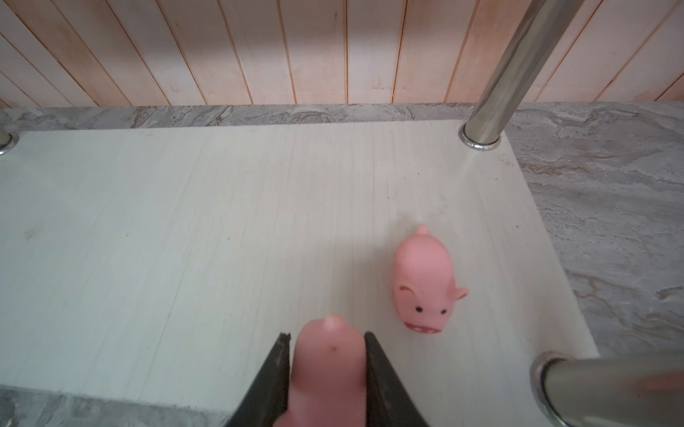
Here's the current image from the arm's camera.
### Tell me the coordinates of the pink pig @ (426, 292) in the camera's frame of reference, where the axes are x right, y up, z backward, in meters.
(0.048, -0.038, -0.118)

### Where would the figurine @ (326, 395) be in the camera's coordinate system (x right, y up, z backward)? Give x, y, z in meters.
(0.000, -0.053, -0.073)

